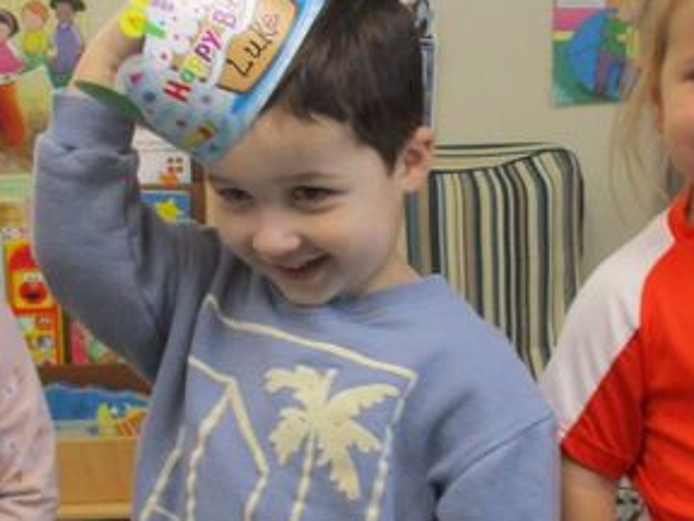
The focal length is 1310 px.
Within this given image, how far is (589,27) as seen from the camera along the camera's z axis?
2.68m

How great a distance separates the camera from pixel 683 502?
111 cm

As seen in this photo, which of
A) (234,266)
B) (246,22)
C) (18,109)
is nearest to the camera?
(246,22)

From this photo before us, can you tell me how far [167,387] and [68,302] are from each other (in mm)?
108

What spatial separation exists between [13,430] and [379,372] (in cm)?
35

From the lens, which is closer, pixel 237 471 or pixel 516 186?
pixel 237 471

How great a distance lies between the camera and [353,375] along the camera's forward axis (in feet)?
3.21

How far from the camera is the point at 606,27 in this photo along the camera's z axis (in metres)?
2.68

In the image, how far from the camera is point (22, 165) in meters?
2.60

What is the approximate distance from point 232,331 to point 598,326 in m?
0.32

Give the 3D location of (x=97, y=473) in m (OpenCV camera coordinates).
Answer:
(-0.48, 0.41, 2.49)

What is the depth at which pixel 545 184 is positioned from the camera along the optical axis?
2.61 meters

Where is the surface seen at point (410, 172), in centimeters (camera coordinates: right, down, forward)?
(5, -7, 103)

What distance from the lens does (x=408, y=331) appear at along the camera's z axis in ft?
3.24

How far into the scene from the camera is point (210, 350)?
1042mm

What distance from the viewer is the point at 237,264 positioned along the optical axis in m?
1.09

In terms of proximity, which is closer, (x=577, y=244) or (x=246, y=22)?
(x=246, y=22)

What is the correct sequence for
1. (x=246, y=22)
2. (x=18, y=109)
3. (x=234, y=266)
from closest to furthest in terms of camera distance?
(x=246, y=22), (x=234, y=266), (x=18, y=109)

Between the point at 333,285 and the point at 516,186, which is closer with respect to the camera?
the point at 333,285

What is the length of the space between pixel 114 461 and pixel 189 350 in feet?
4.88

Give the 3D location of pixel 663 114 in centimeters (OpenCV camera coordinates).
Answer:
(27, -12, 112)

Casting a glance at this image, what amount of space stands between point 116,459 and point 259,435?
1561mm

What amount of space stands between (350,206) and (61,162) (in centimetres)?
23
